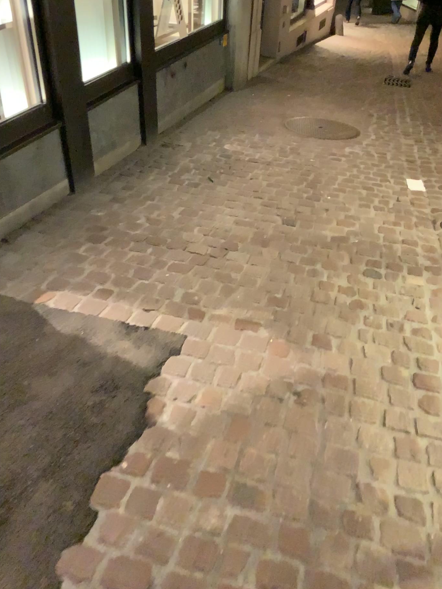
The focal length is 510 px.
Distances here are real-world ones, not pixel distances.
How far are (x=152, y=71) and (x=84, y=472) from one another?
3162mm

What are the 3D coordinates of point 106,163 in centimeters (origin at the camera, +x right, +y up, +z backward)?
(-77, 89, -343)

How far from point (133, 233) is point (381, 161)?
2.31 metres

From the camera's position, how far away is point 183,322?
2.05m

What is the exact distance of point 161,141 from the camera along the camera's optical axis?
402cm

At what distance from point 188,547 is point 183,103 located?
409 cm

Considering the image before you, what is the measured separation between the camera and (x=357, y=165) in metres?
3.87

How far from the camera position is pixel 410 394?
1.80m

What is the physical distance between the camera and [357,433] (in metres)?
1.63

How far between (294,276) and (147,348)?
2.84ft

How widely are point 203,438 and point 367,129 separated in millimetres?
4013

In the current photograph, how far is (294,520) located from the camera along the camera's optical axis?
135 centimetres

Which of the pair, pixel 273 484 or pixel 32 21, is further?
pixel 32 21

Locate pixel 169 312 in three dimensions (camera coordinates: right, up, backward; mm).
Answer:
(-212, -76, -2096)

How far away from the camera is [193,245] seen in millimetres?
2610

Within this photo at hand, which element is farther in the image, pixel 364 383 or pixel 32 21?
pixel 32 21

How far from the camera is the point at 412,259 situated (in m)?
2.67

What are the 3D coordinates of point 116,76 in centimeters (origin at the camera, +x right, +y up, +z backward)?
(-69, 144, -335)

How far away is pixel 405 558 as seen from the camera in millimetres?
1285

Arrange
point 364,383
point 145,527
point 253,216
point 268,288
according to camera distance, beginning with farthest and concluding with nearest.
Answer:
point 253,216
point 268,288
point 364,383
point 145,527

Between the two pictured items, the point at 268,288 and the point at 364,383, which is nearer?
the point at 364,383

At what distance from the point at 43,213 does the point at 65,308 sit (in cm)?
93

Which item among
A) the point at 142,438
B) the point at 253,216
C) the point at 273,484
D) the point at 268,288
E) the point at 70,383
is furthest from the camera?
the point at 253,216
